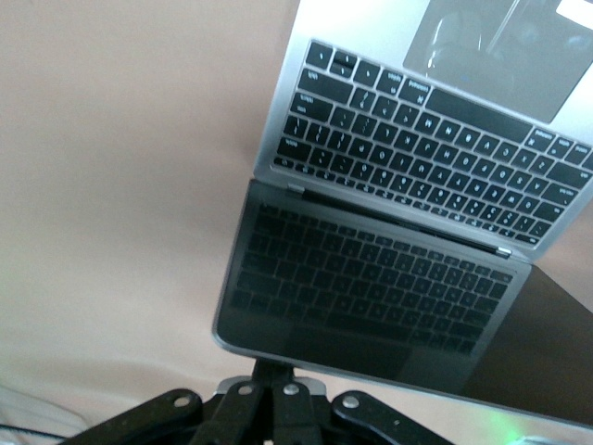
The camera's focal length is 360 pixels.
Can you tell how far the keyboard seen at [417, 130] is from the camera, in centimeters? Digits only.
29.0
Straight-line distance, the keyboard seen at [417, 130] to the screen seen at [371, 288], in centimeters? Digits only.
14.8
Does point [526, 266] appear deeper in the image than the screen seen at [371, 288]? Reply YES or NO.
YES
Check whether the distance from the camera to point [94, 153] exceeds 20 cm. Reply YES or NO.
YES
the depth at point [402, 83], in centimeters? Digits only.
27.2
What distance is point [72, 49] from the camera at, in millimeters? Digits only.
261
